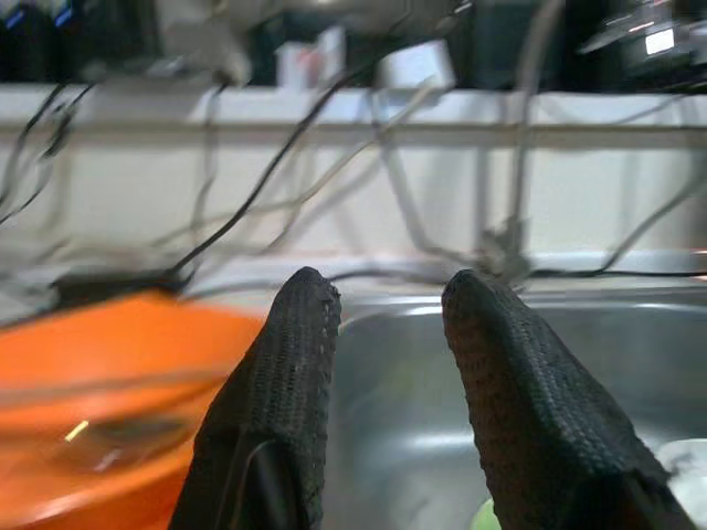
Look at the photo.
Looking at this photo, what's the depth of the surface at (104,256)? Use a full sentence.
From the viewpoint of this photo, the surface at (104,256) is 21 inches away.

Not the pixel distance, the real one: how far is the surface at (400,54) from the surface at (104,256)? Use a full sentence.
The surface at (400,54) and the surface at (104,256) are 17 inches apart.

Between the surface at (307,191) and the surface at (550,380), which is nearer the lens? Use a full sentence.
Looking at the surface at (550,380) and the surface at (307,191), what sits nearer the lens is the surface at (550,380).

Quick one: depth of the surface at (399,456)? Use a full sentence.
The surface at (399,456) sits 19 inches from the camera.

Order the surface at (73,437) and the surface at (400,54) by distance to the camera: which is closest? Use a full sentence.
Between the surface at (400,54) and the surface at (73,437), the nearer to the camera turns out to be the surface at (73,437).

Please report the distance between the lens and the surface at (491,469). Use a full sentence.
The surface at (491,469) sits 3 inches from the camera.

If I drew a straight line from the surface at (550,380) to the surface at (307,191), how long would it be? Use a full sentence.
The 3D distance between the surface at (550,380) and the surface at (307,191) comes to 20 inches.

